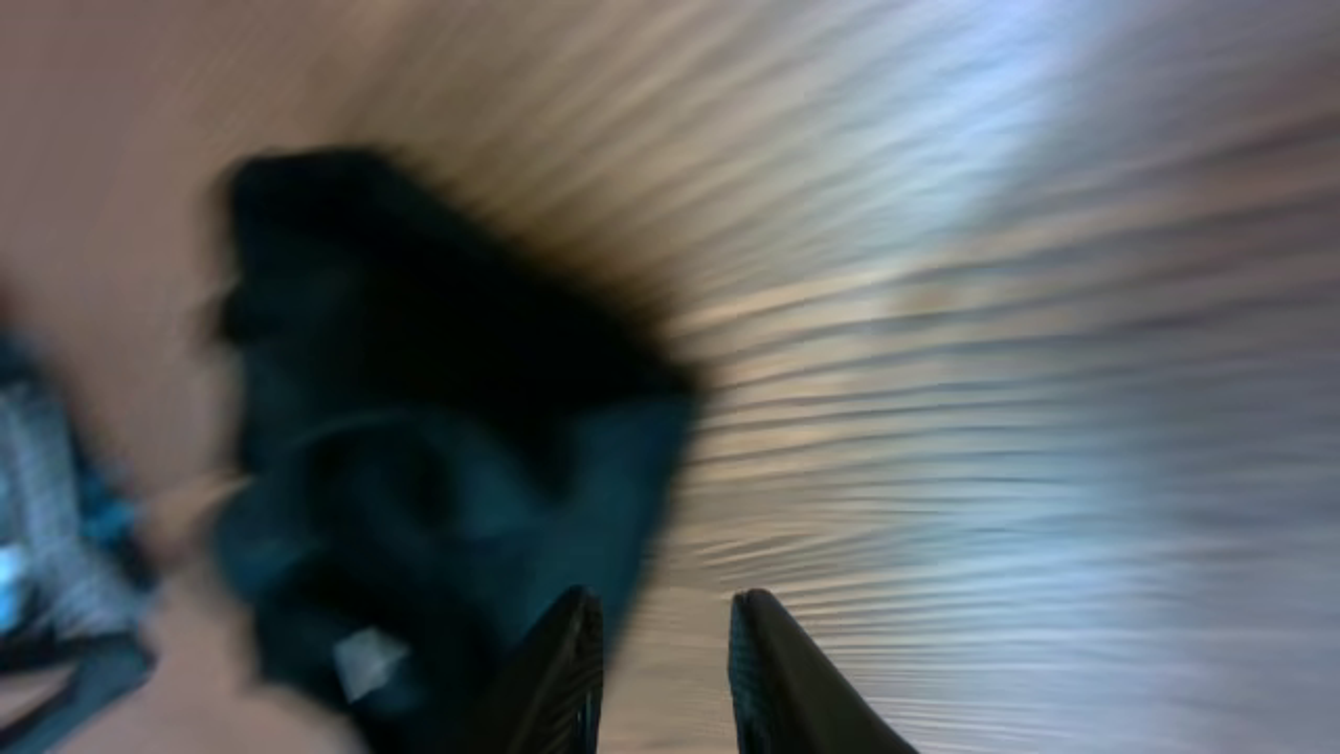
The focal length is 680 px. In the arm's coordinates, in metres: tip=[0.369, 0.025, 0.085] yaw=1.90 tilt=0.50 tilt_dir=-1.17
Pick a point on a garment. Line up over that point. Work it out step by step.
Garment: pixel (467, 417)
Spot straight below the gripper: (847, 367)
Offset right in the image ~ -0.110 m
Offset up in the image ~ -0.035 m
Image right, in the arm's axes = (cos(yaw), sin(yaw)) = (cos(1.90), sin(1.90)) = (-0.323, 0.946)
Image up, in the arm's axes = (-sin(yaw), cos(yaw)) = (-0.946, -0.323)
Move = offset right * image right + offset up * image up = -0.110 * (-0.323, 0.946) + (-0.035) * (-0.946, -0.323) = (0.069, -0.093) m
Target = tip + move = (0.369, 0.025) + (0.069, -0.093) = (0.438, -0.068) m
Length of the move = sqrt(0.069**2 + (-0.093)**2) = 0.116 m
Lined up to begin with (within 0.02 m)? 0.116 >= 0.02, so no
